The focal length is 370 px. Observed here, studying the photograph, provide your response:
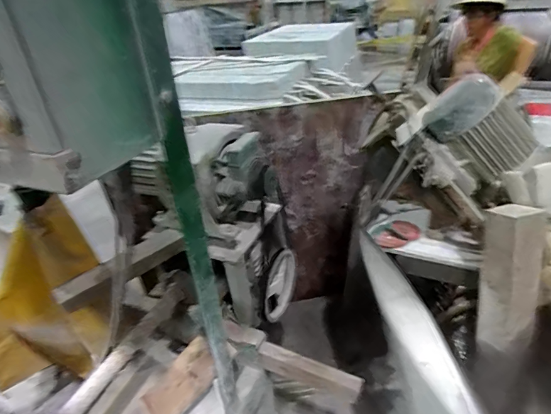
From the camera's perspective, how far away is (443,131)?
2.691 feet

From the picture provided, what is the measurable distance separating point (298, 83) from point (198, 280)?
134.8 centimetres

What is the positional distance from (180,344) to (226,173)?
1.890ft

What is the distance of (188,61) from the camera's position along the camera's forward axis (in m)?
2.04

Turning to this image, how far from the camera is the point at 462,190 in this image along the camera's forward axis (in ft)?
2.81

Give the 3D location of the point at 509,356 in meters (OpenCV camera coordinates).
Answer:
(0.520, 0.332, 0.826)

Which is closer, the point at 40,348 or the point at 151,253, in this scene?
the point at 151,253

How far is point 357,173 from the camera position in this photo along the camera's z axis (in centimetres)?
135.8

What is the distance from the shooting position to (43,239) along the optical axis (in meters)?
0.78

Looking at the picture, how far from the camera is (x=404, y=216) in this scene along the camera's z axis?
1049 mm

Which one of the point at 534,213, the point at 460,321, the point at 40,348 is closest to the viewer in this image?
the point at 534,213

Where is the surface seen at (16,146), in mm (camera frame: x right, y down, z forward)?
(-271, -63, 387)

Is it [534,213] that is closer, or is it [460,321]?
[534,213]

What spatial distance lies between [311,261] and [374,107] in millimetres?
738

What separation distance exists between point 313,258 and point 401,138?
3.023 feet

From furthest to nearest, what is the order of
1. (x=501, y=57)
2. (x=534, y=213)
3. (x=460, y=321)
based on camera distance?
(x=501, y=57) → (x=460, y=321) → (x=534, y=213)

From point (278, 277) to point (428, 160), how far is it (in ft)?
1.65

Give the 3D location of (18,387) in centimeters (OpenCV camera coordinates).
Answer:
(-95.2, 66.9, 137.3)

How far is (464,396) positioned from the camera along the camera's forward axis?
66.6cm

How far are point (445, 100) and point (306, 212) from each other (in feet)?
2.24

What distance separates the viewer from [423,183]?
829 millimetres

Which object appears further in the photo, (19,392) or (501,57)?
(501,57)

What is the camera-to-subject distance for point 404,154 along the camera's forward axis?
84.3cm
